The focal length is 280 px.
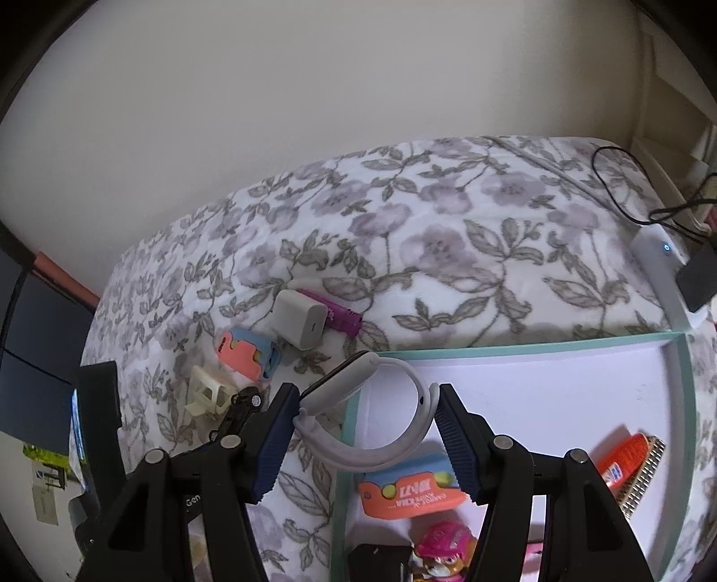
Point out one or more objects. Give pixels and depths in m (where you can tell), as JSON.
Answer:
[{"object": "watch", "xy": [359, 412], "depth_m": 0.198}, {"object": "orange tube", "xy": [623, 461]}, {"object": "orange case", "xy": [403, 493], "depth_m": 0.151}]

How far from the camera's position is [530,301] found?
200mm

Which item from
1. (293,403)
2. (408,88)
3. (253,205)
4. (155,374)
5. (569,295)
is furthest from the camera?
(253,205)

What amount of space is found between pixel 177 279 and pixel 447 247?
0.419 meters

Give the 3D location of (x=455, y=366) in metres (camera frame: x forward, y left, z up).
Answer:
(0.198, -0.069, -0.038)

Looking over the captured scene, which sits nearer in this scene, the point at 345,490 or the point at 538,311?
the point at 345,490

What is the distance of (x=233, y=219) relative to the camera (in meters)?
0.395

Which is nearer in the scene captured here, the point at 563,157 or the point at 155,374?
the point at 563,157

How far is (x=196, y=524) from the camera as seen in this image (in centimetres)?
19.7

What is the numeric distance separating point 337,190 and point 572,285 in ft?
0.967

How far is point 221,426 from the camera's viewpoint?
20.8 cm

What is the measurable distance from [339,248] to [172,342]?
26.4cm

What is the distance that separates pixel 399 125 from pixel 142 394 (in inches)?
21.74

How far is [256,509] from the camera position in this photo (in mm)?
194

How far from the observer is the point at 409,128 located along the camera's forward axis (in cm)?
33.0

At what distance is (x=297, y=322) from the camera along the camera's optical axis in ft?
0.748

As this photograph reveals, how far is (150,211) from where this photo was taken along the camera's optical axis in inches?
19.24

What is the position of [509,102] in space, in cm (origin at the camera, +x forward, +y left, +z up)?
(26.7, -21.0, 30.8)
